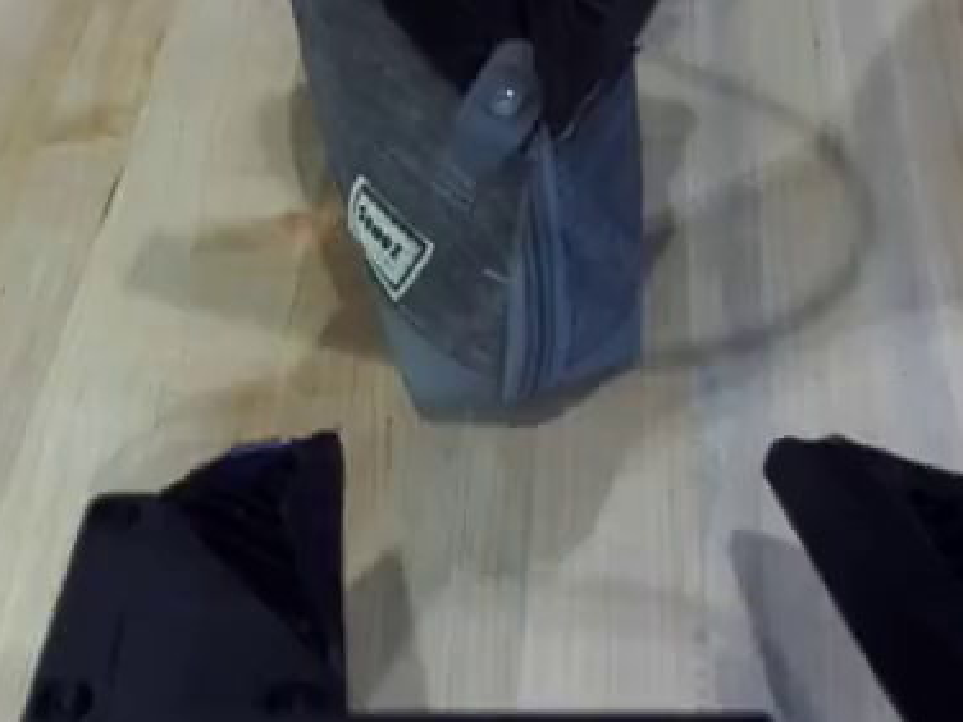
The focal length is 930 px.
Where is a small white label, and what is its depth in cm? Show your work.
Pixel: (395, 247)
Edges: (348, 207), (417, 276)
Size in the image = √((417 − 348)² + (276 − 207)²) = 98 px
Real size ≈ 2.8 cm
Distance from the camera = focal length × real size / size in the image = 930 × 2.8 / 98 = 26.6 cm
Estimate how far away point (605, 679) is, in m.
0.252
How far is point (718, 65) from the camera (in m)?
0.350
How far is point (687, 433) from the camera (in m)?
0.281
